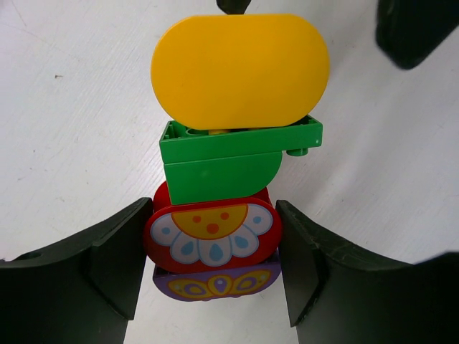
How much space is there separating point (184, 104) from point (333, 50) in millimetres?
240

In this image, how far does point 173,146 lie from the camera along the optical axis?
0.107 metres

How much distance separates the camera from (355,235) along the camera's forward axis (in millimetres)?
275

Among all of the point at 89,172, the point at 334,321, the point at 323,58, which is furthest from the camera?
the point at 89,172

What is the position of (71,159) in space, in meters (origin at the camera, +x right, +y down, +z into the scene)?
(-0.171, -0.017, 0.313)

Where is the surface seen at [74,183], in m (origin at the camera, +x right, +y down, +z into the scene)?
(-0.167, 0.009, 0.312)

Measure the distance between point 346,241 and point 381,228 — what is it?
21.7 centimetres

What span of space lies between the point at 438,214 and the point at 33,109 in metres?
0.442

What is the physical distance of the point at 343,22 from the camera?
0.280m

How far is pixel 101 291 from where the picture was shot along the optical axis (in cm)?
8.7

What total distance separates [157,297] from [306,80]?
0.275 metres

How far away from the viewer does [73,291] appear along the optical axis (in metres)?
0.071

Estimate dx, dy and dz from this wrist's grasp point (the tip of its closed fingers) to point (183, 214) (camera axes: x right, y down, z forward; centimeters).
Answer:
(-1.2, 0.0, -3.0)

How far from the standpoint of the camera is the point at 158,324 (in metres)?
0.297

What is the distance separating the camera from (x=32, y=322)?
6.0 cm

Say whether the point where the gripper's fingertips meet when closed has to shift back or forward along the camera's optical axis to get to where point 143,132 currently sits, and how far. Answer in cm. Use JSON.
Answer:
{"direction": "forward", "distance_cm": 15.4}

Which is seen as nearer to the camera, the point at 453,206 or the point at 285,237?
the point at 285,237

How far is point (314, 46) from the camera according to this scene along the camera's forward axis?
3.80 inches

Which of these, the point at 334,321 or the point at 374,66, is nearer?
the point at 334,321

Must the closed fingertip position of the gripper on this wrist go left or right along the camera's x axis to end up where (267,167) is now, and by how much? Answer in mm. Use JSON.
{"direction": "right", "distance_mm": 23}

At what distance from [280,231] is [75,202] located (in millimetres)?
266

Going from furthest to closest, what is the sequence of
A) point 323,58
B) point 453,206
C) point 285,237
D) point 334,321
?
point 453,206 > point 285,237 > point 323,58 > point 334,321

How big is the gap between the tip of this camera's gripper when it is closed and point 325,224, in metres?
0.170

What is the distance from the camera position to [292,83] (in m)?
0.101

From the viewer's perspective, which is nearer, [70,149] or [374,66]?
[374,66]

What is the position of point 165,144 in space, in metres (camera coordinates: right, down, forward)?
(-0.022, -0.012, 0.107)

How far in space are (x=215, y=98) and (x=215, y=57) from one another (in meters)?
0.014
